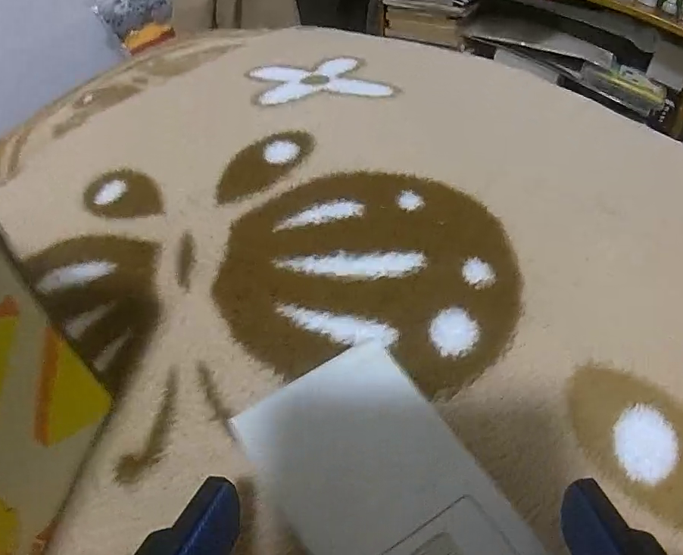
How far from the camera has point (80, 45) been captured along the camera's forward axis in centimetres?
92.6

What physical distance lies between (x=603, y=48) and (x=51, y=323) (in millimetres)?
1019

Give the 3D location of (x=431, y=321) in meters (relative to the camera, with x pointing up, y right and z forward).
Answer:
(-0.014, 0.030, 0.154)

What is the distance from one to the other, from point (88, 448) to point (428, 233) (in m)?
0.148

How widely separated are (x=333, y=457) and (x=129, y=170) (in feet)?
0.641

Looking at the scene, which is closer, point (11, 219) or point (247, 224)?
point (247, 224)

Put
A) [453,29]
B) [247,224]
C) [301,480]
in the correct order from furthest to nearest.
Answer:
[453,29] > [247,224] > [301,480]

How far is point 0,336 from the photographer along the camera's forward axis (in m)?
0.091

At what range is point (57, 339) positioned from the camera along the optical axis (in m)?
0.114

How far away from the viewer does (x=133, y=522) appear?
11.7cm

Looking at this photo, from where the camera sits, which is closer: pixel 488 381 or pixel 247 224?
pixel 488 381

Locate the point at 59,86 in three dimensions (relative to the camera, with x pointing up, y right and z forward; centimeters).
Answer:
(50.2, -70.7, 94.4)

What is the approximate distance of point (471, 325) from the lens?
0.152m

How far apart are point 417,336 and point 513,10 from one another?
0.962 metres

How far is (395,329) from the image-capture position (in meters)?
0.153

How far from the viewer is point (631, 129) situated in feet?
0.886

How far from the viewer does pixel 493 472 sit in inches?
4.71

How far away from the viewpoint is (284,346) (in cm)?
15.3

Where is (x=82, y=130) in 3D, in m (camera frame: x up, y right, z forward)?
(0.115, -0.192, 0.296)

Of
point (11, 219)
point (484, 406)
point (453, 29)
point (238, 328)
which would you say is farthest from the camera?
point (453, 29)

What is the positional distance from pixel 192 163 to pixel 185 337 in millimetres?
107

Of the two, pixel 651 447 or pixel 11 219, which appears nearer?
pixel 651 447

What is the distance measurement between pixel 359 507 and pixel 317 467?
0.60 inches
